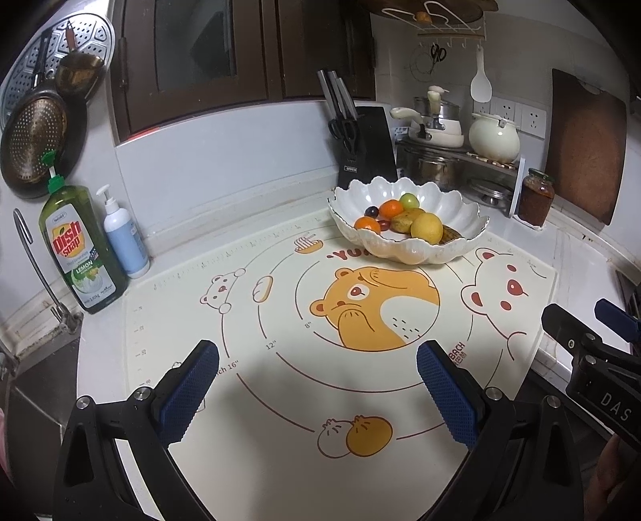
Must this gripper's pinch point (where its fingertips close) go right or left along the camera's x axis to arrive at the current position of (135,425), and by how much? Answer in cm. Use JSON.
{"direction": "left", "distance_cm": 5.4}

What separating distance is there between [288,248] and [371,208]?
0.178m

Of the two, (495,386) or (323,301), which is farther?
(323,301)

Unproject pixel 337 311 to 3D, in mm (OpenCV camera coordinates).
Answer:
(25, 48, 301)

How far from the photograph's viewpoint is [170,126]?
0.353 m

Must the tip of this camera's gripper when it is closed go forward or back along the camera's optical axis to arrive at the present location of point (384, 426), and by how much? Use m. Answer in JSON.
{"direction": "forward", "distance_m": 0.052}

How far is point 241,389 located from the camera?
22.1 cm

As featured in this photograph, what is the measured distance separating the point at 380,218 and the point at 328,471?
427mm

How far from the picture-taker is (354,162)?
56.0 cm

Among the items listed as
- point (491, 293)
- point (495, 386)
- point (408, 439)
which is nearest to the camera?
point (408, 439)

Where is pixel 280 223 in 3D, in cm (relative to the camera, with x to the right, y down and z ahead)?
(-7.7, -10.2, 50.3)

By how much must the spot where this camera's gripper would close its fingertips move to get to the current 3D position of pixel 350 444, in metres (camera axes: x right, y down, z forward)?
(0.028, 0.112, 0.042)

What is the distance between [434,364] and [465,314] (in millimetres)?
235

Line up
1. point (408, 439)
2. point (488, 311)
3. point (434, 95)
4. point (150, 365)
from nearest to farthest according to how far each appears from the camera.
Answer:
1. point (408, 439)
2. point (150, 365)
3. point (488, 311)
4. point (434, 95)

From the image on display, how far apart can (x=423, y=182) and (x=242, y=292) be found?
1.935ft

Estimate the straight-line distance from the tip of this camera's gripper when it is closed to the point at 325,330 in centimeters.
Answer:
15.1

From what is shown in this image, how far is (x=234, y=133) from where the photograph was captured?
17.36 inches

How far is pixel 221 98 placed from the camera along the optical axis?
430 mm

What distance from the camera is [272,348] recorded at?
262mm

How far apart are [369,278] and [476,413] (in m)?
0.294

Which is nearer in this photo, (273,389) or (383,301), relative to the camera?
(273,389)

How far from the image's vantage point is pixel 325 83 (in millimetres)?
439

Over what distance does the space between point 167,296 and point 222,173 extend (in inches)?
11.20

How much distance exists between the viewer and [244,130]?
0.451 m

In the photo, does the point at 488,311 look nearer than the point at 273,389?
No

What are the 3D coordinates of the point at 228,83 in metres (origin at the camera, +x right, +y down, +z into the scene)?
(-0.205, -0.435, 0.420)

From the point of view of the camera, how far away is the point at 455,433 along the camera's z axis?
0.063m
